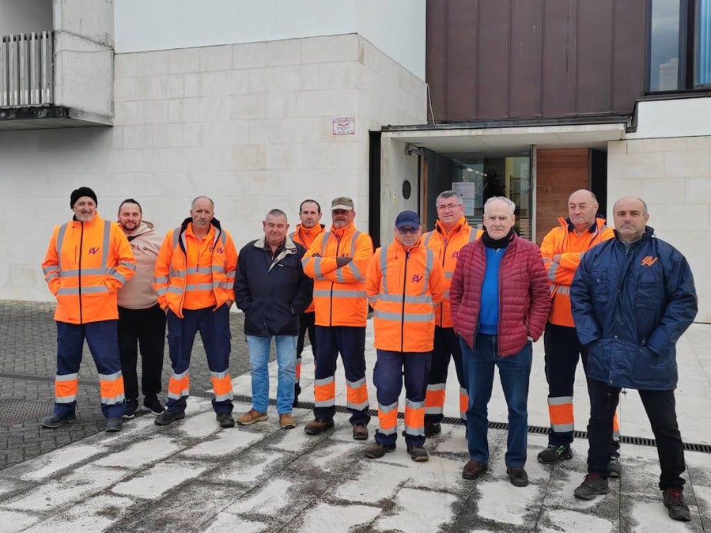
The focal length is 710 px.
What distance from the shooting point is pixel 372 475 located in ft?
15.1

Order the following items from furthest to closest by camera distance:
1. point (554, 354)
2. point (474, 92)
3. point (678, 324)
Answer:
point (474, 92) > point (554, 354) > point (678, 324)

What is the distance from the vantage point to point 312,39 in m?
11.2

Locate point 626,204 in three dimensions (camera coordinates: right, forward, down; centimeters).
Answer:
(158, 414, -36)

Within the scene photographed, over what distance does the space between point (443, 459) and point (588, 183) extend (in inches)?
358

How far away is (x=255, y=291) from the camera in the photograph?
5627 millimetres

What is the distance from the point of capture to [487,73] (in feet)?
43.8

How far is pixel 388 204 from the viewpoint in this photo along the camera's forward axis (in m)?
11.5

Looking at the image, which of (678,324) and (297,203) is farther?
(297,203)

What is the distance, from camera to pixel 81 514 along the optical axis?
12.8 feet

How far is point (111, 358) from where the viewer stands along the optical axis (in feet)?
18.5

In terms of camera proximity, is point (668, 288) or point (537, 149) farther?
point (537, 149)

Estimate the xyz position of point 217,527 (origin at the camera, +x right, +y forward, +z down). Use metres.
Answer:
(-0.73, 3.79, 1.38)

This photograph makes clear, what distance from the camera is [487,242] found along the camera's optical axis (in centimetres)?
461

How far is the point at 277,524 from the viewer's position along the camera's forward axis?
3.82 metres

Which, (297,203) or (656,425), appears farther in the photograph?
(297,203)

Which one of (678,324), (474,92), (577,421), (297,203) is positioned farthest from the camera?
(474,92)

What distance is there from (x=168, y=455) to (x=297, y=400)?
5.51ft

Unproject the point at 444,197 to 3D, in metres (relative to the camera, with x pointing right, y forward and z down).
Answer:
(0.68, 5.44, -0.53)

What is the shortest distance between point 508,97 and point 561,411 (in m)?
9.39

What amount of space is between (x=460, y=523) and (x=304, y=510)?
0.86 meters

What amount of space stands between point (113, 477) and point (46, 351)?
188 inches

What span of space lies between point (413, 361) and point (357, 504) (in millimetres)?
1210
